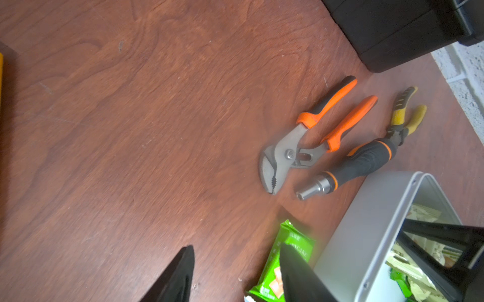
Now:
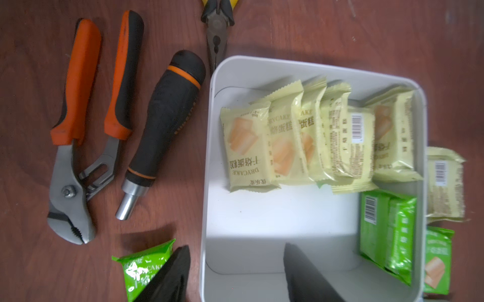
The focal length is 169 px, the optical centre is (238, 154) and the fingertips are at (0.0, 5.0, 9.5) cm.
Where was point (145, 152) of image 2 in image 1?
[347, 173]
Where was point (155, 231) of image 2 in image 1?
[299, 222]
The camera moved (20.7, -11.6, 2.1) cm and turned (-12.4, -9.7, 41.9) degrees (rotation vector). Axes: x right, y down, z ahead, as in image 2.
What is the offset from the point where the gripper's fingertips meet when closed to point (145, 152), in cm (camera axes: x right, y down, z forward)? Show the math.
Match in image 1: (347, 173)
Lens distortion: small
Corrected for the turn = (347, 173) rotated by (12.4, 9.7, -41.9) degrees = (365, 35)
Disparity in x = 365 − 145 = 220 px
Pixels from centre = 365 − 238 = 127 px
Depth = (focal length × move right − pixels from centre × move ahead) ÷ disparity = (169 × 20.7 − 127 × 2.1) ÷ 220 = (3498.3 − 266.7) ÷ 220 = 3231.6 ÷ 220 = 14.7 cm
Right of the camera = (x − centre x) × depth ÷ focal length = (145 − 238) × 14.7 ÷ 169 = -8.1 cm
Down from the camera = (y − centre y) × depth ÷ focal length = (152 − 154) × 14.7 ÷ 169 = -0.2 cm
From the fingertips = (right, down, depth) − fingertips = (-8.1, -0.2, 14.7) − (0.0, 5.0, 9.5) = (-8.1, -5.2, 5.2) cm
If I closed now, would that point be between the fingertips? no
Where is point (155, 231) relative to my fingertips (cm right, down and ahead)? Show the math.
Match in image 1: (299, 222)
Lens distortion: small
Corrected for the turn = (299, 222) rotated by (12.4, 9.7, -41.9) degrees = (349, 119)
Disparity in x = 349 − 155 = 194 px
Pixels from centre = 349 − 238 = 111 px
Depth = (focal length × move right − pixels from centre × move ahead) ÷ disparity = (169 × 20.7 − 111 × 2.1) ÷ 194 = (3498.3 − 233.1) ÷ 194 = 3265.2 ÷ 194 = 16.8 cm
Right of the camera ≈ -8.4 cm
Down from the camera ≈ 7.2 cm
From the fingertips = (right, down, depth) − fingertips = (-8.4, 7.2, 16.8) − (0.0, 5.0, 9.5) = (-8.4, 2.2, 7.3) cm
If I closed now, would that point be between the fingertips? no
